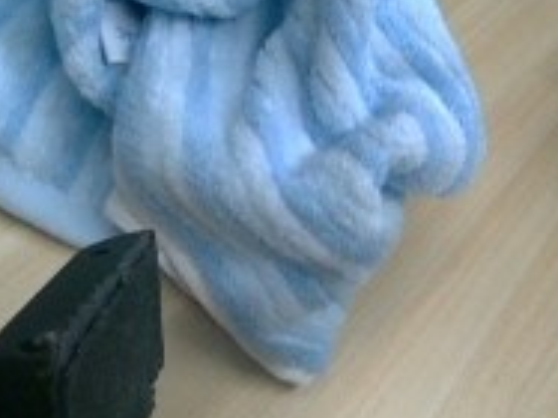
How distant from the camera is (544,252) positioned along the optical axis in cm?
26.2

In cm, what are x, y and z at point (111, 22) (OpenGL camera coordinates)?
(-4.6, 5.2, -18.6)

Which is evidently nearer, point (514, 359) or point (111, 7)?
point (111, 7)

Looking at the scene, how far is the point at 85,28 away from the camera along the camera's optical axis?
0.572 feet

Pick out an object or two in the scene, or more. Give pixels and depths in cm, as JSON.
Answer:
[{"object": "crumpled blue striped towel", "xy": [180, 67], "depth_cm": 17.5}]

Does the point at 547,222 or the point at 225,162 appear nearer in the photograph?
the point at 225,162

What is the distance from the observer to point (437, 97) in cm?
16.5

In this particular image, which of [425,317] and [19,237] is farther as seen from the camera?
[425,317]

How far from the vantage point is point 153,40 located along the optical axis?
0.18 m

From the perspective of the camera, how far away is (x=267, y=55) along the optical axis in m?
0.17

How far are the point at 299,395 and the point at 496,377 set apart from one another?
77 mm

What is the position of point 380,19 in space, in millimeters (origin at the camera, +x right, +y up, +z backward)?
(26, 49, -167)

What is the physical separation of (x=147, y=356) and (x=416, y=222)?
6.35 inches

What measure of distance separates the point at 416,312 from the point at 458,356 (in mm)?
21

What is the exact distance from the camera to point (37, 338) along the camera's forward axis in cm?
7.1

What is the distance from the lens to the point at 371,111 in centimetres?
16.1

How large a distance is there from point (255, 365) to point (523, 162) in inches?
6.62

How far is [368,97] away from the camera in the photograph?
0.16 m
